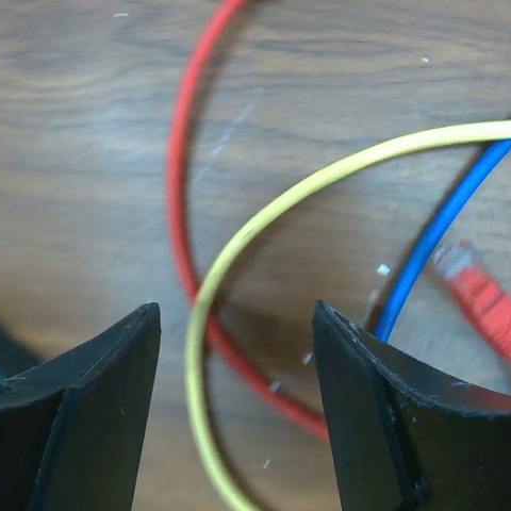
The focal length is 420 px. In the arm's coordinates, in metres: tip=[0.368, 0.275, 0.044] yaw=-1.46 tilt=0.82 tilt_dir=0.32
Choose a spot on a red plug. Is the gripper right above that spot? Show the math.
Red plug: at (489, 308)
Where the gripper would land: (249, 299)
Gap right in the picture ≈ 0.083 m
Gap up in the picture ≈ 0.005 m, ignoring height (the point only appears below the landing spot because of the viewpoint)
Picture right, in the arm's axes = (cos(yaw), sin(yaw)) = (cos(-1.46), sin(-1.46)) = (0.111, -0.994)
Picture up, in the arm's axes = (-sin(yaw), cos(yaw)) = (0.994, 0.111)
Move = gap right · picture right + gap up · picture up = 0.083 · (0.111, -0.994) + 0.005 · (0.994, 0.111) = (0.014, -0.082) m
Target = tip + move = (0.368, 0.275) + (0.014, -0.082) = (0.382, 0.193) m
Distance to move = √(0.014² + (-0.082)²) = 0.083 m
Lined up (within 0.02 m)? 0.083 ≥ 0.02, so no
